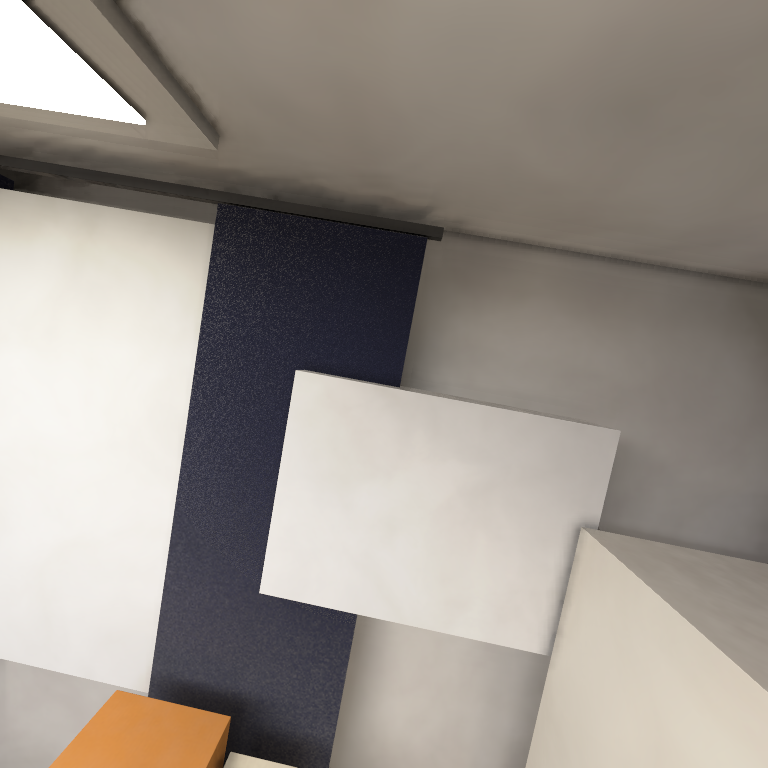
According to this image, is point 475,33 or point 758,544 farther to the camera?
point 758,544

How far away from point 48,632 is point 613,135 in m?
2.001

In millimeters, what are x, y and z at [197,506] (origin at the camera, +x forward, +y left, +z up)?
(937, 559, -367)

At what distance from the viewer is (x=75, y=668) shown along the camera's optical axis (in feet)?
3.356

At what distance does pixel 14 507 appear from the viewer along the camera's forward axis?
3.285 ft

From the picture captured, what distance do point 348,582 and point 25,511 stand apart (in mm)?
1068

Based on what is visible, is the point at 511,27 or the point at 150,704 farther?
the point at 150,704

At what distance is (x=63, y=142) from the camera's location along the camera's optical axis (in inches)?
35.63

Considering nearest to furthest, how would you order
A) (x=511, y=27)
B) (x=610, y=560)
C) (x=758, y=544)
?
(x=511, y=27) → (x=610, y=560) → (x=758, y=544)

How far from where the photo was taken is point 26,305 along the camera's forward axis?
3.150 feet

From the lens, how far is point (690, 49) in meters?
0.396

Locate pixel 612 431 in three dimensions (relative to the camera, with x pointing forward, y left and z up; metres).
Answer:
(0.793, -0.579, -0.120)

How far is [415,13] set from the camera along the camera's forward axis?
16.23 inches

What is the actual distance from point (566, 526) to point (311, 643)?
817 mm

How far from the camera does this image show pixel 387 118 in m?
0.597

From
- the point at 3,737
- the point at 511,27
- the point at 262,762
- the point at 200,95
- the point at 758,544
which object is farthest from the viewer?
the point at 3,737

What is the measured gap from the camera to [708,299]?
988 mm

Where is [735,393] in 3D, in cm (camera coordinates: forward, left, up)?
(100.0, -112.4, -3.0)

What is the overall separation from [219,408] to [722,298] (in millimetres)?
1588

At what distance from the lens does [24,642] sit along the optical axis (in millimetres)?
1027

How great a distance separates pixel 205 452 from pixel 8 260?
0.848 metres

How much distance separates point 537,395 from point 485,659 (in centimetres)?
94.0

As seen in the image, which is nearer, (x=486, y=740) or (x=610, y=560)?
(x=610, y=560)
